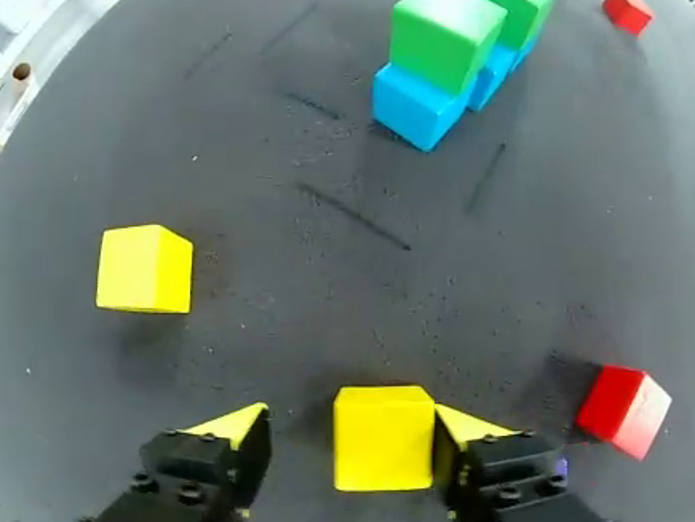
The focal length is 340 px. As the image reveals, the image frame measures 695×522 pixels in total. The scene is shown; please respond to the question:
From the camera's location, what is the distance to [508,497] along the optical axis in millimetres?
55

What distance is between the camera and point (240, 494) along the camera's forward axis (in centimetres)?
7.4

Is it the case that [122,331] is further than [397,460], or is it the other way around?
[122,331]

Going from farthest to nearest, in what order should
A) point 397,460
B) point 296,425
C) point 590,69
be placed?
point 590,69 > point 296,425 > point 397,460

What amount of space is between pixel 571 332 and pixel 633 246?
0.203 ft

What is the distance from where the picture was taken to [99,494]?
0.114 meters

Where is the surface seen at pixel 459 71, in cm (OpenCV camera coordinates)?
(3.6, -6.3, 9.4)

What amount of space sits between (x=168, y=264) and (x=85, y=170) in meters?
0.107

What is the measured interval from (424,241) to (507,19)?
0.337ft

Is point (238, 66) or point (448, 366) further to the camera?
point (238, 66)

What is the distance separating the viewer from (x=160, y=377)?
4.94 inches

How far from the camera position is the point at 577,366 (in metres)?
0.117

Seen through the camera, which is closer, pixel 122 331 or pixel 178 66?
pixel 122 331

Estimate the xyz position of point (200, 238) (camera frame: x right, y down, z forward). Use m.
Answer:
(-0.063, -0.010, 0.135)

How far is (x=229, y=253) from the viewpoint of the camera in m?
0.133

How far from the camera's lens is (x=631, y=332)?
117mm

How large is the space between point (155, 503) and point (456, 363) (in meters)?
0.111

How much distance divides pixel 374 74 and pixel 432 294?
0.355 ft

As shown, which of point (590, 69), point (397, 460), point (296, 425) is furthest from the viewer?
point (590, 69)

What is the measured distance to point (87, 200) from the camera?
5.65 inches

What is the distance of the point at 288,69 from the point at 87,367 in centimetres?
18.4

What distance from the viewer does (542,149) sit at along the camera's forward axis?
0.443 ft

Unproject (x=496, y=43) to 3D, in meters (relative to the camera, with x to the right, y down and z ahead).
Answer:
(0.064, -0.096, 0.114)
